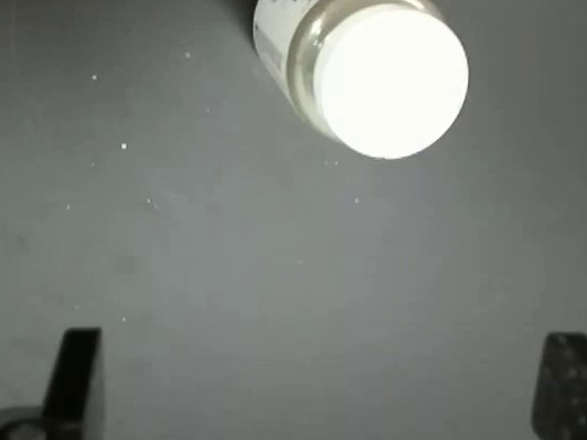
Depth comparison of point x=199, y=393 and the bottle @ x=319, y=23: the farther is point x=199, y=393.
The camera's distance to point x=557, y=364 comes out to 15.9 cm.
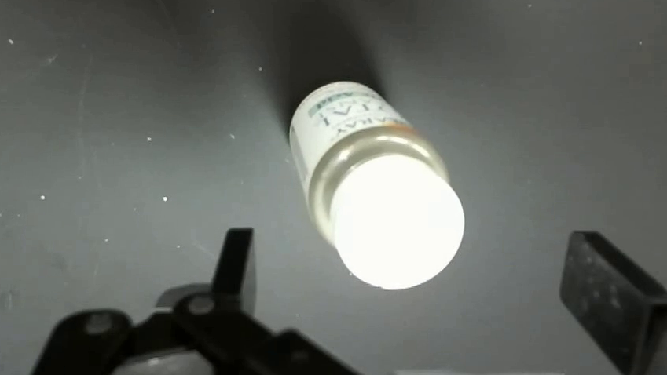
Depth comparison of the bottle @ x=349, y=116 and point x=532, y=350: the farther is point x=532, y=350.
The camera's distance to point x=527, y=94 comes out to 28.9 cm.
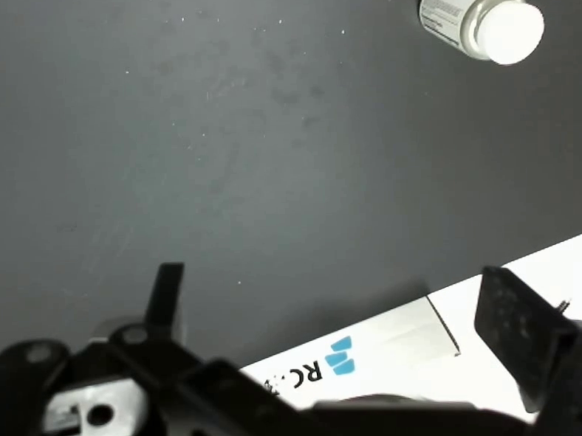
Depth comparison of point x=238, y=163 and the white box @ x=396, y=334: the farther is the white box @ x=396, y=334.
The camera's distance to point x=229, y=12 comes out to 45.0 cm.
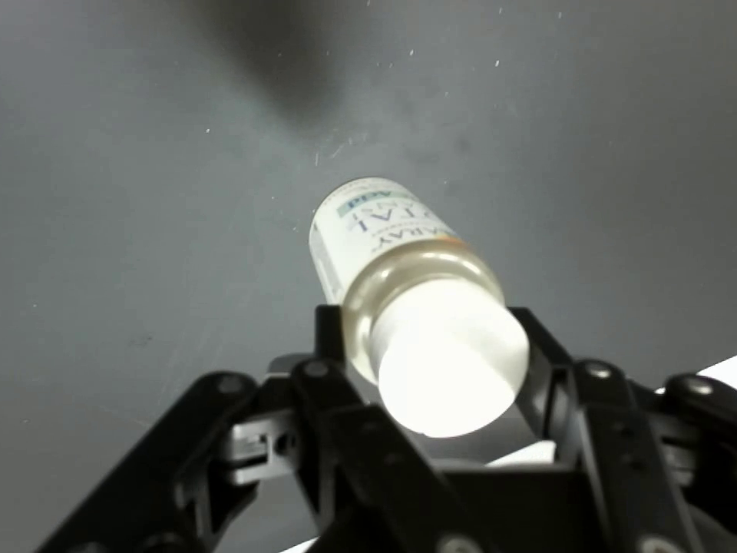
Depth comparison of point x=307, y=365 and the bottle @ x=383, y=223: the farther is the bottle @ x=383, y=223.
The camera's distance to point x=305, y=64 comes out to 34.8 cm.
